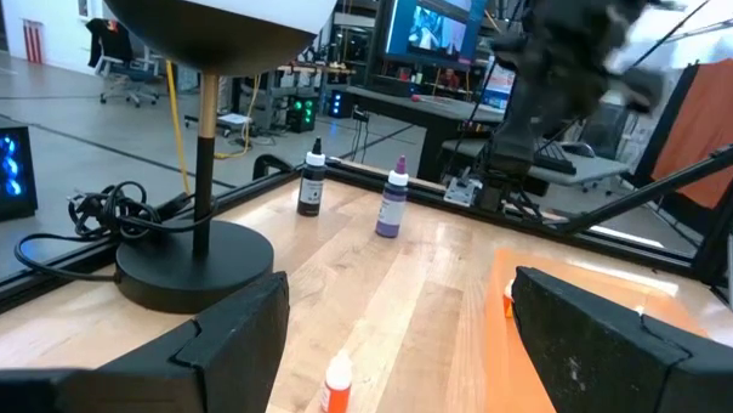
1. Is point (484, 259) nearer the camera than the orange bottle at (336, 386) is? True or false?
false
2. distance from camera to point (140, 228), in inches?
15.5 in
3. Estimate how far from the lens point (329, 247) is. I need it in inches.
20.5 in
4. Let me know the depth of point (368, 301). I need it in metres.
0.421 m
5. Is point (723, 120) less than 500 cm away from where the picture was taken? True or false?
true
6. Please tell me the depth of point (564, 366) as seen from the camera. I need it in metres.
0.082 m
